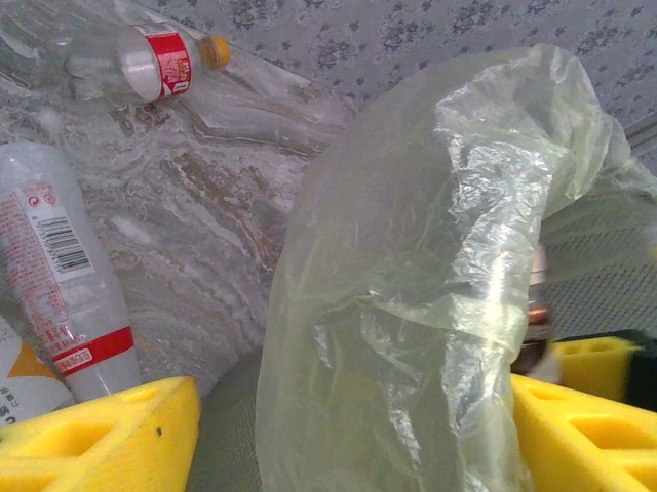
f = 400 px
Out of the white-labelled bottle seen at column 62, row 297 and point column 209, row 153, which is closer in? -> the white-labelled bottle seen at column 62, row 297
Out of point column 129, row 60 and point column 337, row 238, which is closer in? -> point column 337, row 238
Out of the red-labelled bottle seen at column 155, row 62 and point column 380, row 277, which is closer in? -> point column 380, row 277
